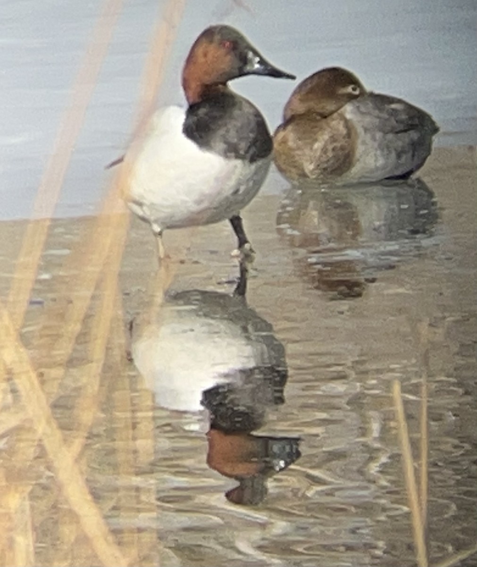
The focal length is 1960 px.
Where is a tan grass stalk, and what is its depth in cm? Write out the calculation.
Position in the image: (424, 420)
Endpoints: (424, 322), (424, 529)
Apparent span = 529 − 322 = 207 px
True span ≈ 26.8 cm
Depth = focal length × true span ÷ apparent span = 1960 × 26.8 ÷ 207 = 253.8 cm
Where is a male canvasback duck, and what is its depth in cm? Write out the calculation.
Position in the image: (203, 142)
Endpoints: (161, 257), (242, 36)
Apparent span = √((242 − 161)² + (257 − 36)²) = 235 px
True span ≈ 34.7 cm
Depth = focal length × true span ÷ apparent span = 1960 × 34.7 ÷ 235 = 289.4 cm
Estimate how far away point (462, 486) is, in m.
2.395
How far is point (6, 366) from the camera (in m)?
2.670
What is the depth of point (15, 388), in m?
2.626
